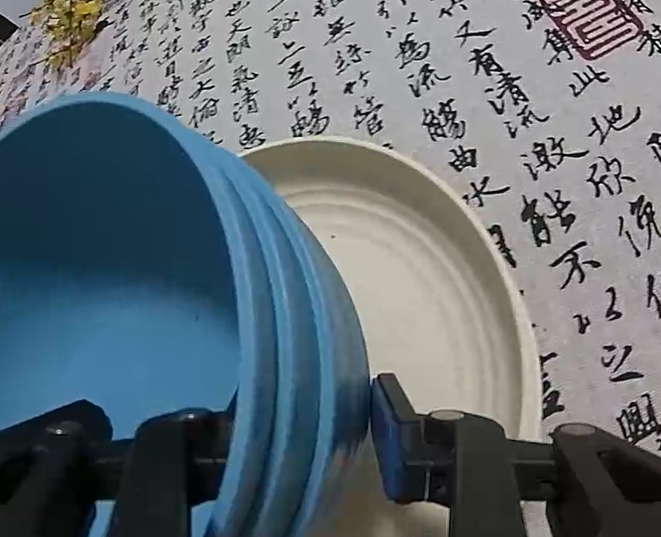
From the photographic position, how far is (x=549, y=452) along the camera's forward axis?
93 millimetres

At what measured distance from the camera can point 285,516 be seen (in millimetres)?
104

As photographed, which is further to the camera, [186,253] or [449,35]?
[449,35]

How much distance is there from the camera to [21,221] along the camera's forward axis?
0.563 feet

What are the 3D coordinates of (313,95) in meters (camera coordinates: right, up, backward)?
(-0.009, 0.097, -0.330)

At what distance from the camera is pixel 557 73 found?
10.01 inches

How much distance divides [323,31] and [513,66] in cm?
13.2

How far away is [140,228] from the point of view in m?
0.177

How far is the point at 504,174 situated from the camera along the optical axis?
25.0cm

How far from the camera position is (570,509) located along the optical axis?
0.076 metres

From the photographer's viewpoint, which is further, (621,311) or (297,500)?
(621,311)

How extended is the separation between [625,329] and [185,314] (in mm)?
152

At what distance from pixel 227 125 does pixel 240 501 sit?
0.299m

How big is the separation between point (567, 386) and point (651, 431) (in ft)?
0.118

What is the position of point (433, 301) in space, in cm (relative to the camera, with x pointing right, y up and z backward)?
(3.7, -1.2, -21.6)

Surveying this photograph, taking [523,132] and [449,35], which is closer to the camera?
[523,132]

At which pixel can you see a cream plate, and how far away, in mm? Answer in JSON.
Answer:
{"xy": [423, 278], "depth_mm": 221}

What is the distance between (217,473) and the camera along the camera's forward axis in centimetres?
9.6
